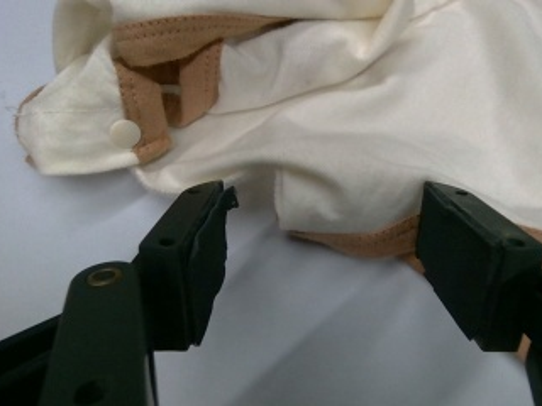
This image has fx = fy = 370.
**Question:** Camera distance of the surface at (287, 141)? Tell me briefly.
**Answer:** 96 mm or so.

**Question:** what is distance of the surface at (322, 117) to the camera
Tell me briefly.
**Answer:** Around 103 mm.

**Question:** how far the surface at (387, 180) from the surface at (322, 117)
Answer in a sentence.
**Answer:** My estimate is 26 mm.

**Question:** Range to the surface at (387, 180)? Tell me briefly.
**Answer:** About 92 mm from the camera.

